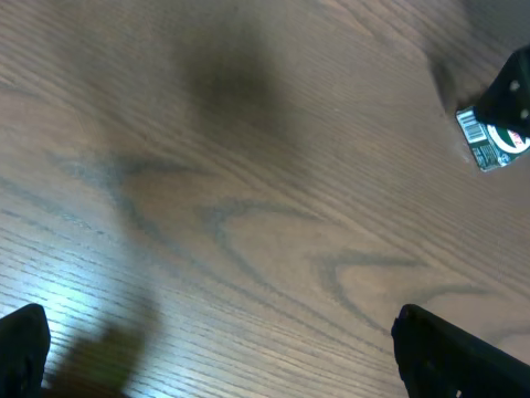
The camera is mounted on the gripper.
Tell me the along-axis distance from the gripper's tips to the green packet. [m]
0.25
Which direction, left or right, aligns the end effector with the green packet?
right
